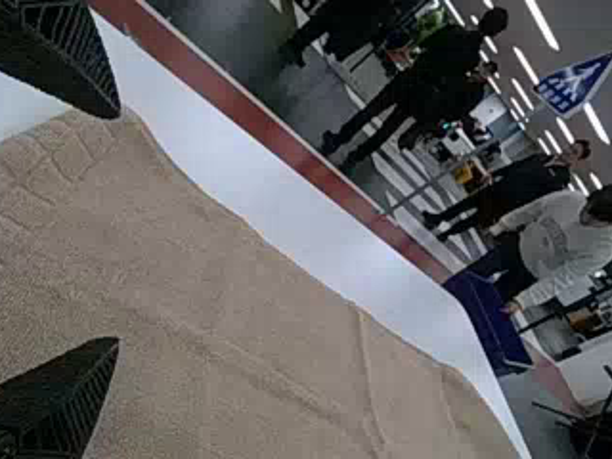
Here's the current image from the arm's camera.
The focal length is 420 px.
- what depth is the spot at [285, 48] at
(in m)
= 4.774
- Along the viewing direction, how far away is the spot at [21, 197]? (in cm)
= 26.1
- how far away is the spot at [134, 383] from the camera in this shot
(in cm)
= 24.9
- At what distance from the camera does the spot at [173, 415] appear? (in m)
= 0.256
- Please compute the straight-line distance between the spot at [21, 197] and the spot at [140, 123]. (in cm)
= 16.3
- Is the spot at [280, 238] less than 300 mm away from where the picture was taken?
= no
